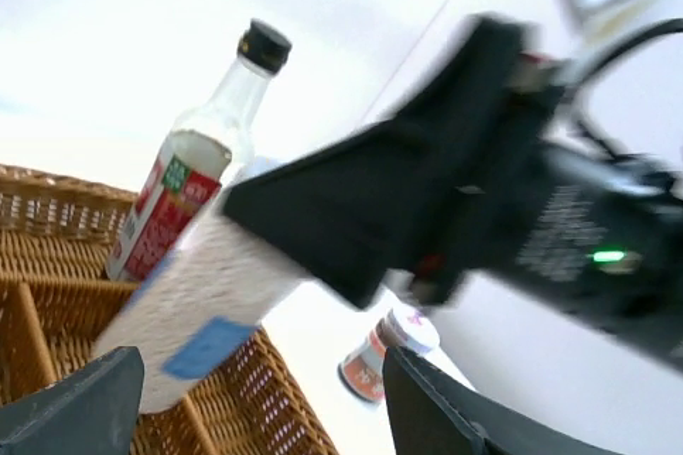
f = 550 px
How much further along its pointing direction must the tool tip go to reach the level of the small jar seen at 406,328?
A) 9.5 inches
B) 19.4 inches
A

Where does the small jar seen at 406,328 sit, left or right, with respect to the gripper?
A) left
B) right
B

